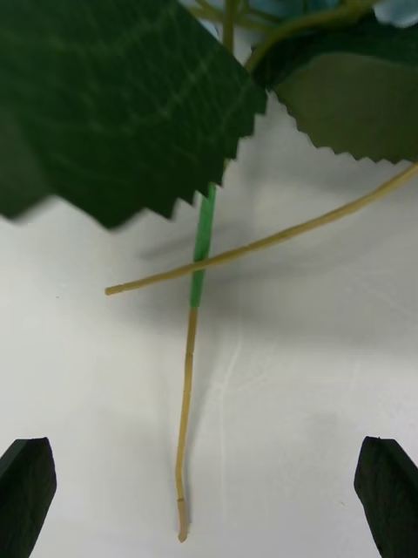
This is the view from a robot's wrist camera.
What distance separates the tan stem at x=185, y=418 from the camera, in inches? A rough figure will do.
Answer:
7 in
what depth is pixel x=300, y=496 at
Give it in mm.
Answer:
177 mm
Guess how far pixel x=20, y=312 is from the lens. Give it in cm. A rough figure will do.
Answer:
17 cm
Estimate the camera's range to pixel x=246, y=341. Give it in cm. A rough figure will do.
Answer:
15 cm
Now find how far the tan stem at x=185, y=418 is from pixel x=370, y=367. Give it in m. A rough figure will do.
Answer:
0.09 m
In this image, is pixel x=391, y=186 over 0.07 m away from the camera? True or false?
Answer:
true
